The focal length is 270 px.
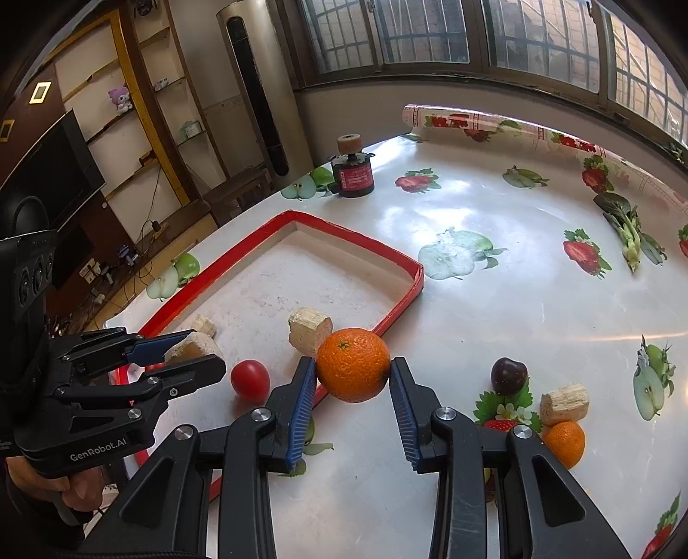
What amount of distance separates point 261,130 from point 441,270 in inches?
74.17

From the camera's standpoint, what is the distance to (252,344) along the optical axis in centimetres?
23.3

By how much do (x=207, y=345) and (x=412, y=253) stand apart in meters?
0.215

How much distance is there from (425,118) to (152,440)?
0.588m

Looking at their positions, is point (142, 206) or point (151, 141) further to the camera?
point (142, 206)

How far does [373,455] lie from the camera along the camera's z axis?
6.20 inches

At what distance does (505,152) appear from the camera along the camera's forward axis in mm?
405

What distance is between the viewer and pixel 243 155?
5.889 feet

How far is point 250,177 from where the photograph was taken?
1406mm

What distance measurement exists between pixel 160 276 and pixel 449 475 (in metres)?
0.405

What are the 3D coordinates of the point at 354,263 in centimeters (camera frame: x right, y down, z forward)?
(0.4, -3.5, 27.8)

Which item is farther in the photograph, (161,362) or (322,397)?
(322,397)

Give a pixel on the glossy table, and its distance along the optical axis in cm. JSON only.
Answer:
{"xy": [494, 301], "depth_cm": 21.7}

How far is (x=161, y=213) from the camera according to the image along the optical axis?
1.606 m

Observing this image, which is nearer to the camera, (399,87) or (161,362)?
(161,362)

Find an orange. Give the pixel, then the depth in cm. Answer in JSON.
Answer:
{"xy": [352, 365], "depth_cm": 11.2}

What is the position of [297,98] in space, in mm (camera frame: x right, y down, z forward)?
(-425, -1568, 1643)

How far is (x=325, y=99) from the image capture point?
1505 millimetres

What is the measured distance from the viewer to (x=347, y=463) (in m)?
0.156
